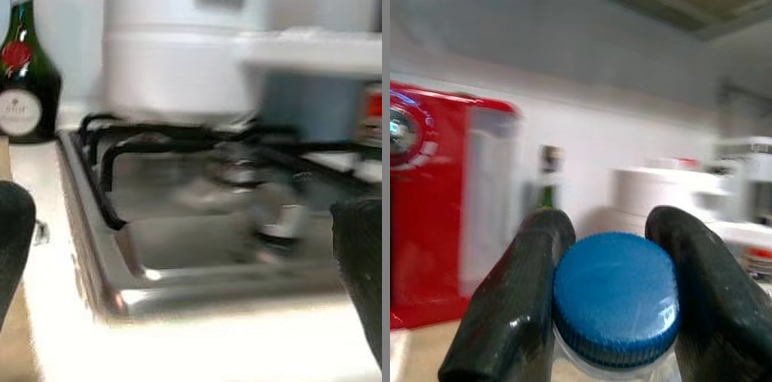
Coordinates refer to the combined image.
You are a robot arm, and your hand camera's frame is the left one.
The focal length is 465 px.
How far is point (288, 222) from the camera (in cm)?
26.3
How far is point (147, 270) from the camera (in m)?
0.221
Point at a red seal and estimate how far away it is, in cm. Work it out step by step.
Pixel: (16, 53)
Edges: (1, 56), (29, 56)
Size in pixels = 29 - 1 = 28 px
Real size ~ 3.4 cm
Depth = focal length * real size / size in pixels = 465 * 3.4 / 28 = 56.5 cm
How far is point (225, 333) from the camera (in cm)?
19.4
